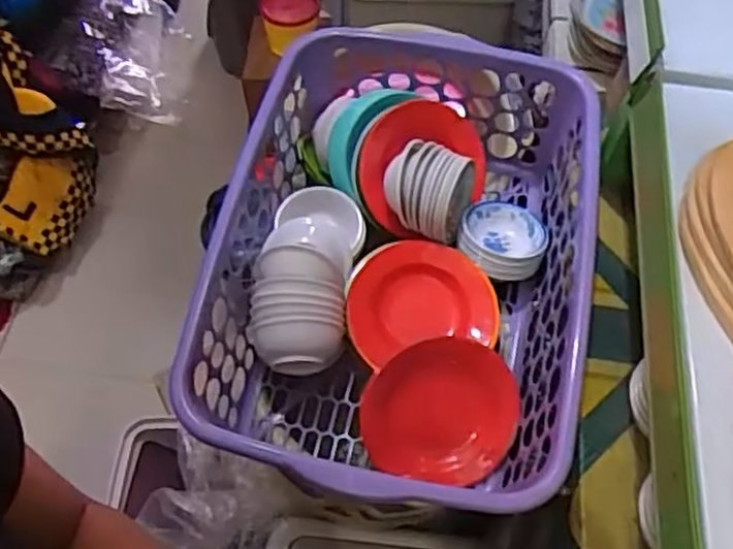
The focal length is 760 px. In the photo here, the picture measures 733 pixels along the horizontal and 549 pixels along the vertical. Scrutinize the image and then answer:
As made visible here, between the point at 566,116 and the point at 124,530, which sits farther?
the point at 566,116

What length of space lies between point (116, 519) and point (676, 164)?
1.708 ft

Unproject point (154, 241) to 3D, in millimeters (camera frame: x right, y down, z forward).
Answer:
(-460, -71, 1654)

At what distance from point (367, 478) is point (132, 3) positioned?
1494mm

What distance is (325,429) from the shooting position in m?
0.714

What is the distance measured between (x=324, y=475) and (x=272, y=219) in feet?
0.963

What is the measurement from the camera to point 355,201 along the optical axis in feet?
2.511

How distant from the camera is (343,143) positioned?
77.6 centimetres

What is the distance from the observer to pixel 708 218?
0.532 meters

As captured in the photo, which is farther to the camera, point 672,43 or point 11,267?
point 11,267

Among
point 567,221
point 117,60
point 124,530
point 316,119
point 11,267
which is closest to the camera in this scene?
point 124,530

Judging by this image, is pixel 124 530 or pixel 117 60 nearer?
pixel 124 530

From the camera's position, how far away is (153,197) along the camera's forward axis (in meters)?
1.699

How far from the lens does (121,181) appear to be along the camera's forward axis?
176.8cm

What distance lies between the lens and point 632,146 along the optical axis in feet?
2.202

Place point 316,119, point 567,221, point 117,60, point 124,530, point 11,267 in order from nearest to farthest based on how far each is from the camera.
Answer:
point 124,530 → point 567,221 → point 316,119 → point 11,267 → point 117,60

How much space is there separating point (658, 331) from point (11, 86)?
1313mm

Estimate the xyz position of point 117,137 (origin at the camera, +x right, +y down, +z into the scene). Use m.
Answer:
(-0.586, -0.322, 1.792)

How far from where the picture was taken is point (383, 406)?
27.37 inches

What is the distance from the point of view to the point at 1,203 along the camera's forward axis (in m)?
1.494

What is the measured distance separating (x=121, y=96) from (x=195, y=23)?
1.799 ft

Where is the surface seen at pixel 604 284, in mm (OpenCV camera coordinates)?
(215, 9, 688)

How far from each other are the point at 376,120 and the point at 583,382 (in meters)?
0.328
